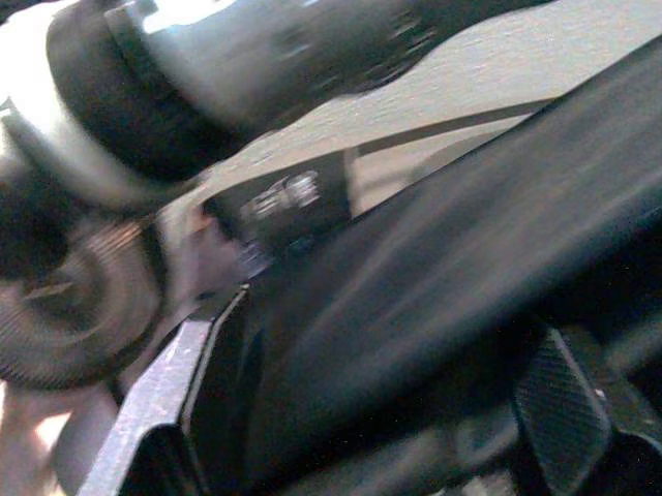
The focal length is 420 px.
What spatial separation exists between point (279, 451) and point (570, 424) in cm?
5.7

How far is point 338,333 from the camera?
97 mm

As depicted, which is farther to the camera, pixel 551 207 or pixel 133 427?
pixel 551 207

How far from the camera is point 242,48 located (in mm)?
107

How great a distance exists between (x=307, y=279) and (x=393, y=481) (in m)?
0.054

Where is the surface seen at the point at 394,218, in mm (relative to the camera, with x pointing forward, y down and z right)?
(116, -7, 17)

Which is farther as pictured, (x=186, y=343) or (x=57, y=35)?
(x=57, y=35)

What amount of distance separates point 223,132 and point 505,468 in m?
0.109

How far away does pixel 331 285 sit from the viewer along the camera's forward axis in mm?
113

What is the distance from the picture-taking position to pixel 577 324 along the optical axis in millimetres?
83

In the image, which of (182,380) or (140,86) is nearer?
(182,380)

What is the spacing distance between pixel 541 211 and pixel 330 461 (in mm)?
70

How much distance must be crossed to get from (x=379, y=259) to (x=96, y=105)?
0.087m

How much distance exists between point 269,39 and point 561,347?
0.097 meters

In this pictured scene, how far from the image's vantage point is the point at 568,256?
0.078 meters

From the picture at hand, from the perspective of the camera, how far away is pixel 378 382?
3.36 inches

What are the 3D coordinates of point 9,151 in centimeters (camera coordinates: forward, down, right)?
(11.5, -2.6, -8.9)

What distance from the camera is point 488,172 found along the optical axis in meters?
0.104

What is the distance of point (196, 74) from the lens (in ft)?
0.354

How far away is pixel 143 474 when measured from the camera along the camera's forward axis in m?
0.062

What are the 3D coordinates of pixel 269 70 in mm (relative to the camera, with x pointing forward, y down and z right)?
(111, -46, -17)
